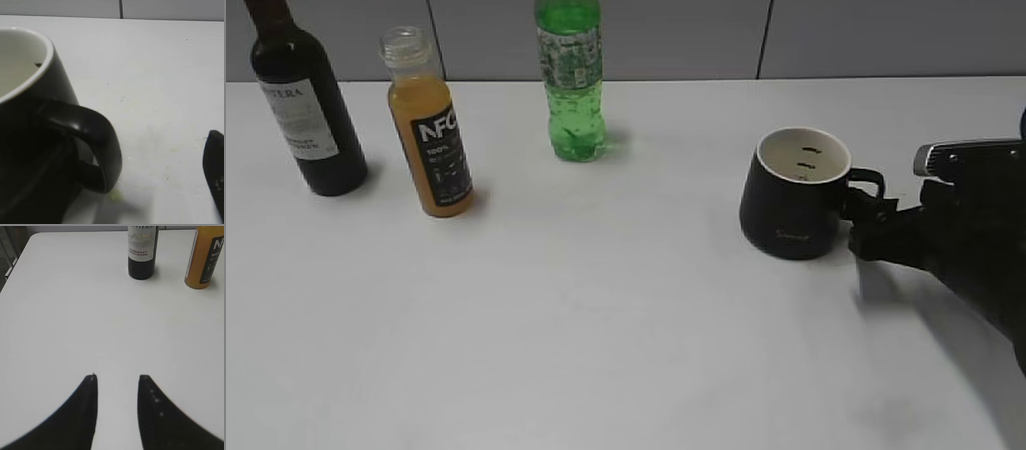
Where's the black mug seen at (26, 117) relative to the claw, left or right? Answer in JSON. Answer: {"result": "left"}
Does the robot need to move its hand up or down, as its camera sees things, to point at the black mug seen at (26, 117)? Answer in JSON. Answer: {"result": "up"}
